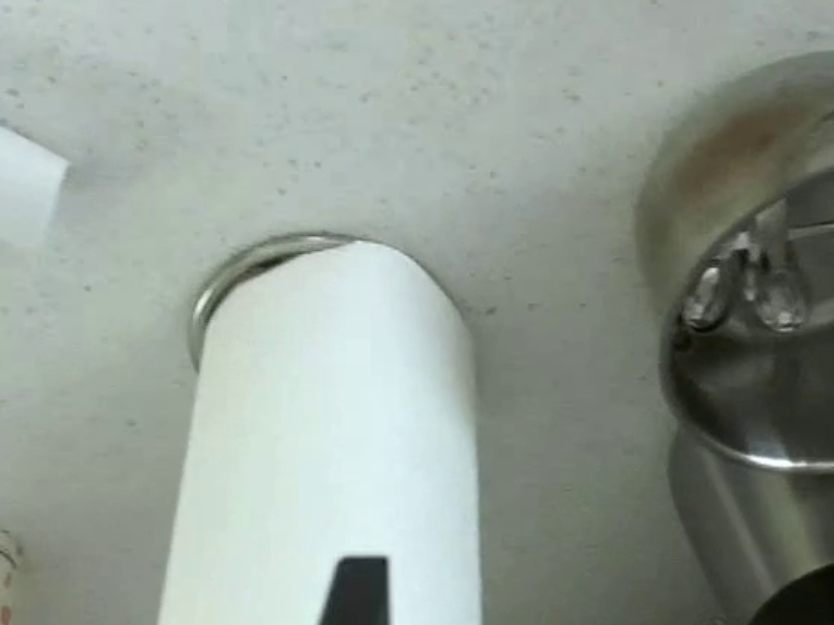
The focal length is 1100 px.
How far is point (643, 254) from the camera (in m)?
0.50
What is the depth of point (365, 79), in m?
0.46
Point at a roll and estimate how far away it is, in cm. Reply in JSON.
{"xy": [329, 473], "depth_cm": 43.5}
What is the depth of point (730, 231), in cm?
42.4
